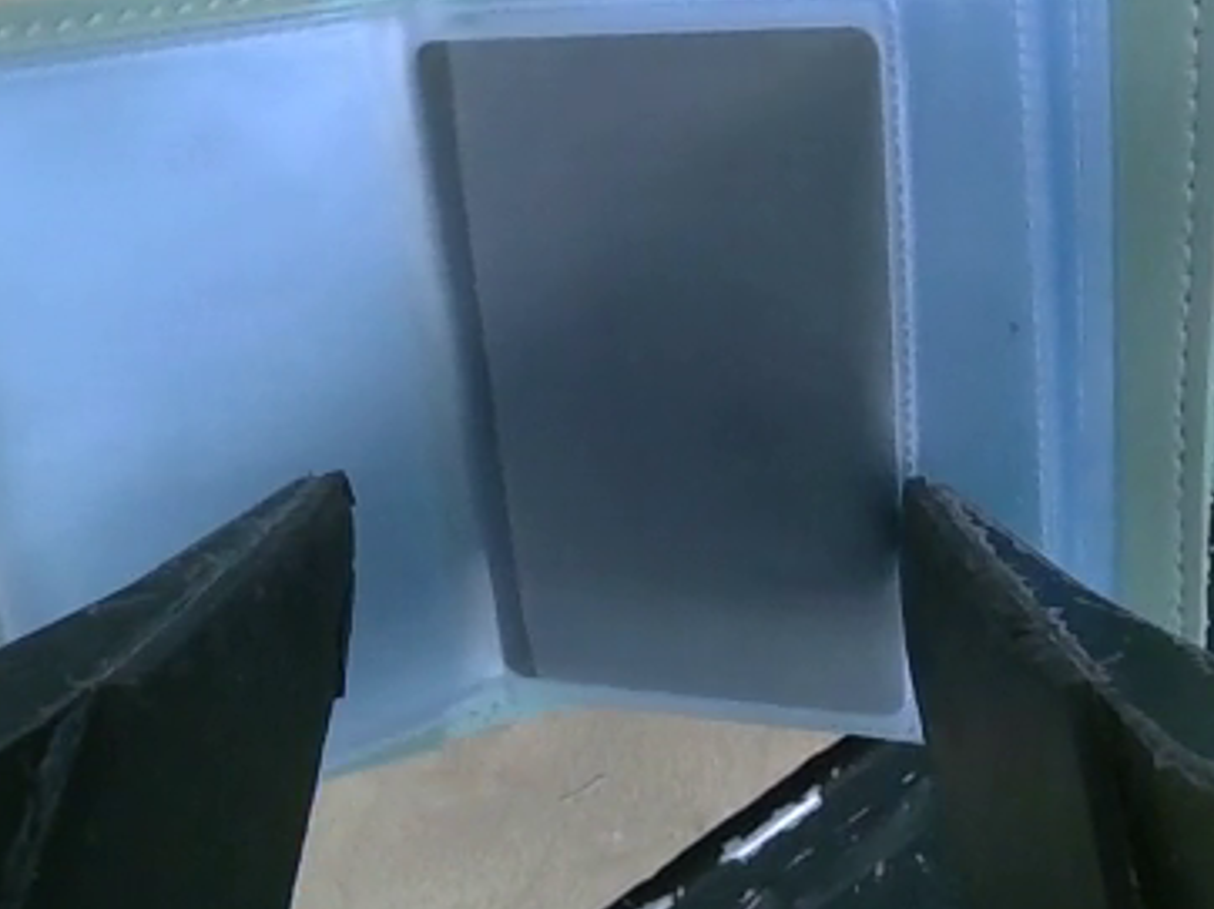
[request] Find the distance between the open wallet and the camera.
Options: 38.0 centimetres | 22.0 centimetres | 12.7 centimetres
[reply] 12.7 centimetres
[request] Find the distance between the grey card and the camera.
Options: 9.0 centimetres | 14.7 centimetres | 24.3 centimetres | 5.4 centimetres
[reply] 14.7 centimetres
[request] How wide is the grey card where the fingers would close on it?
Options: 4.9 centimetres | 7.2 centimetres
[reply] 4.9 centimetres
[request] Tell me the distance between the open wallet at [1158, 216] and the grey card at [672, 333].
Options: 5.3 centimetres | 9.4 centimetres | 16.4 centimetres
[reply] 5.3 centimetres
